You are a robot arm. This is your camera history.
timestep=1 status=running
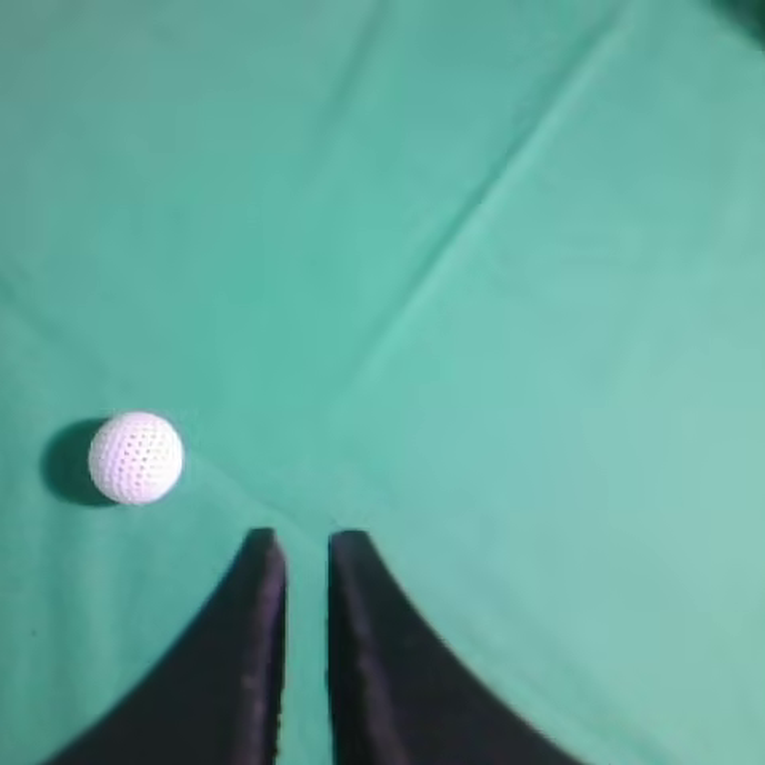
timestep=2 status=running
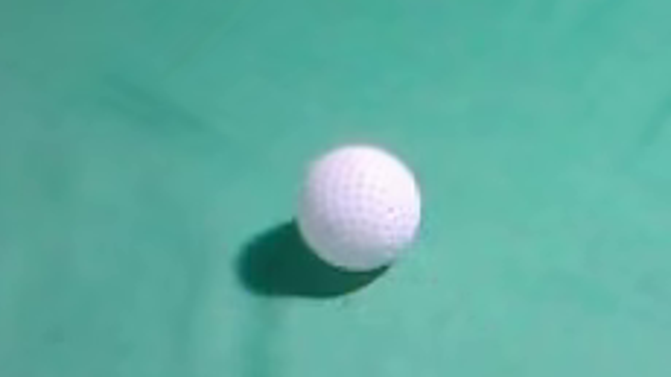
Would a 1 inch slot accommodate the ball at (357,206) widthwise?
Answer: no
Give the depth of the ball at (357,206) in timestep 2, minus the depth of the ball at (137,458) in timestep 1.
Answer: 4.8 inches
